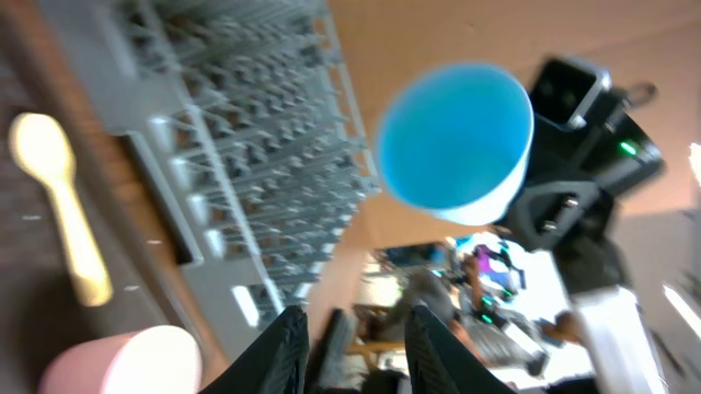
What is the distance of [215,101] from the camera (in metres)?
0.478

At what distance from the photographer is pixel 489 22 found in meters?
0.766

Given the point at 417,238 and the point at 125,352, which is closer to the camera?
the point at 125,352

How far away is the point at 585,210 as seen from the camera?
0.319 metres

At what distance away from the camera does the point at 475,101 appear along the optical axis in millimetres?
192

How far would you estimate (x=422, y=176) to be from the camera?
20.9 centimetres

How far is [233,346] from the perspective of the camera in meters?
0.420

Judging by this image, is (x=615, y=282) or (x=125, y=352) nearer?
(x=125, y=352)

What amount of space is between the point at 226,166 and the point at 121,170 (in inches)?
5.53

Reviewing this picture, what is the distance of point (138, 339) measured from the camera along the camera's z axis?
24.4 cm

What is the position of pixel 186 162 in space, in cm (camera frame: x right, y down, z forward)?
(-16.1, -3.4, 34.4)

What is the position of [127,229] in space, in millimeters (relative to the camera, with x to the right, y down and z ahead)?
(-216, 30, 338)

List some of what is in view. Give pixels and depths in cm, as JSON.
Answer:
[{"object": "cup", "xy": [454, 136], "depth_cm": 20.7}]

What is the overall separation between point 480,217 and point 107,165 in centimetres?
33.1

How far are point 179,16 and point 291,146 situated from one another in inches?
10.08

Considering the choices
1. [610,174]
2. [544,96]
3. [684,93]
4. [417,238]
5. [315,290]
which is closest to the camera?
[544,96]

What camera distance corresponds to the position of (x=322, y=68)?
723 millimetres

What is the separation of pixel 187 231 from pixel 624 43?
2.912 ft
